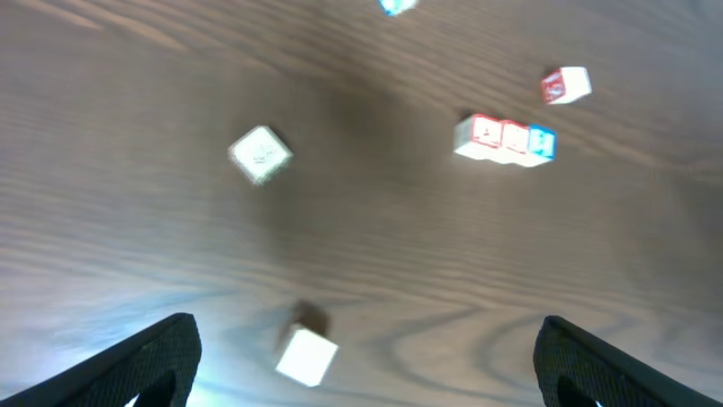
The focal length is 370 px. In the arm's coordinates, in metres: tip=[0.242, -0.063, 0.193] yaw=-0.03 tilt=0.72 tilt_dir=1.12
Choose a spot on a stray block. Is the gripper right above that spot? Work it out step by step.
Stray block: at (310, 351)
Spot straight below the gripper: (274, 293)
Gap right in the image ≈ 0.023 m
Gap up in the image ≈ -0.038 m
Image right, in the arm's axes = (cos(yaw), sin(yaw)) = (cos(-0.03), sin(-0.03)) = (1.000, -0.030)
Image up, in the arm's axes = (-sin(yaw), cos(yaw)) = (0.030, 1.000)
Move = gap right · image right + gap up · image up = 0.023 · (1.000, -0.030) + (-0.038) · (0.030, 1.000) = (0.022, -0.039) m
Goal = tip + move = (0.242, -0.063) + (0.022, -0.039) = (0.264, -0.102) m
Length of the move = √(0.022² + (-0.039)²) = 0.045 m
Lined up (within 0.02 m)? 0.045 ≥ 0.02, so no
